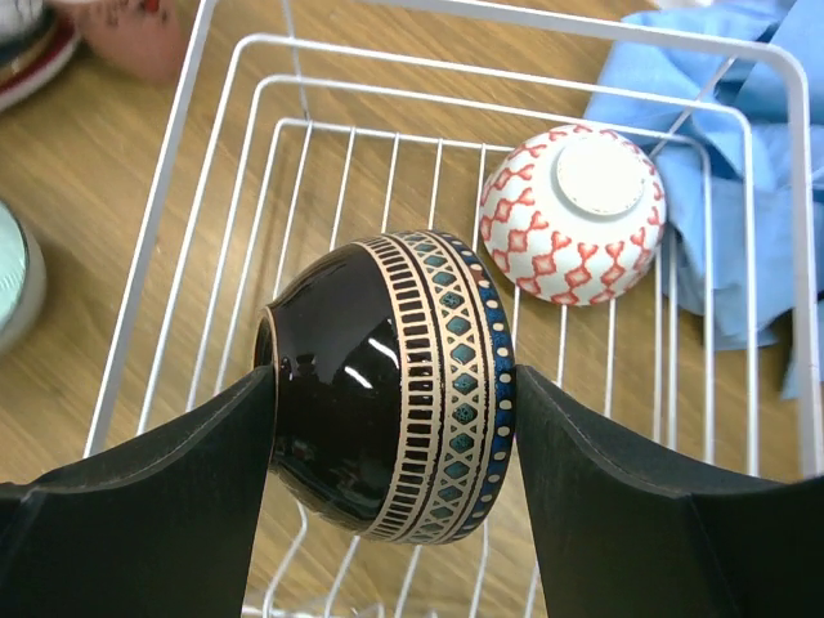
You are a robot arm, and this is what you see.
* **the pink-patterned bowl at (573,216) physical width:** 107 mm
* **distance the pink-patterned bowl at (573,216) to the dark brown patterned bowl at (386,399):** 188 mm
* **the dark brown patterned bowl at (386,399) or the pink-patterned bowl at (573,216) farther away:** the pink-patterned bowl
